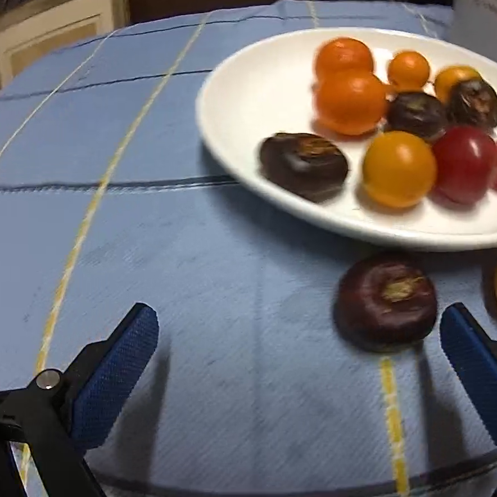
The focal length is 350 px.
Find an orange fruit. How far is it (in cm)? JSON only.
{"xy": [397, 167], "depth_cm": 15.1}
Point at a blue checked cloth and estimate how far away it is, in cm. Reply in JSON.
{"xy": [247, 441], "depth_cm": 10.6}
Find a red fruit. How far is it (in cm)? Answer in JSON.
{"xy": [466, 154], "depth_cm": 15.2}
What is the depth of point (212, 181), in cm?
20.0
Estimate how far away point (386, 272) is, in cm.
12.8
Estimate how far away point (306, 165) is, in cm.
15.8
